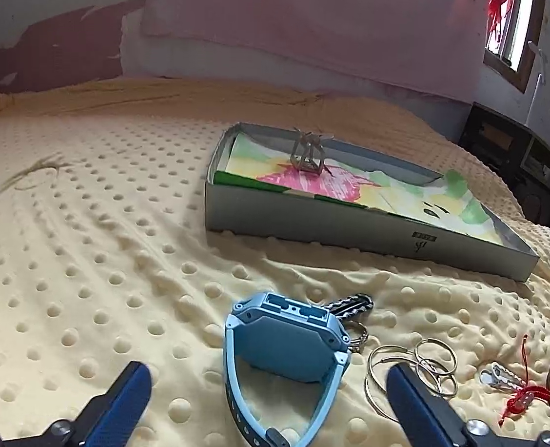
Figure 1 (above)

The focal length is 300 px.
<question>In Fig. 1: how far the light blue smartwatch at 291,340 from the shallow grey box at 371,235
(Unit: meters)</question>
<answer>Roughly 0.121 meters.</answer>
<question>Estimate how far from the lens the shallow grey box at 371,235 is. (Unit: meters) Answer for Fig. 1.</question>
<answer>Roughly 0.212 meters.</answer>
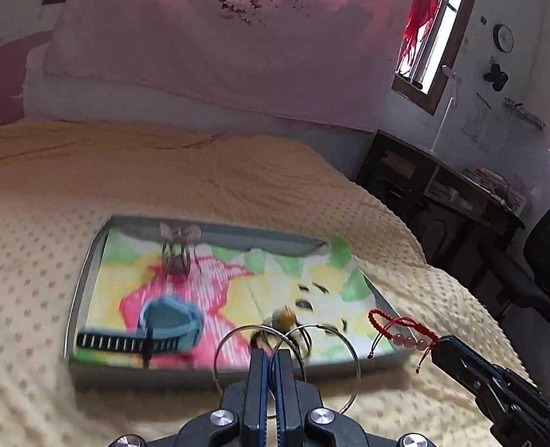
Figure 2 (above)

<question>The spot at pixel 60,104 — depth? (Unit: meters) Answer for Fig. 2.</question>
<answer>Roughly 0.832 meters.</answer>
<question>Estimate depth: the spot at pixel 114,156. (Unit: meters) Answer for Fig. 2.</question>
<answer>Roughly 0.769 meters.</answer>
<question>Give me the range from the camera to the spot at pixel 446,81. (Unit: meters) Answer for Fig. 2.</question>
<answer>Roughly 1.253 meters.</answer>
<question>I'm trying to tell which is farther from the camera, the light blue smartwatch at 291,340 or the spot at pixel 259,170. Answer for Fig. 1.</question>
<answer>The spot at pixel 259,170.</answer>
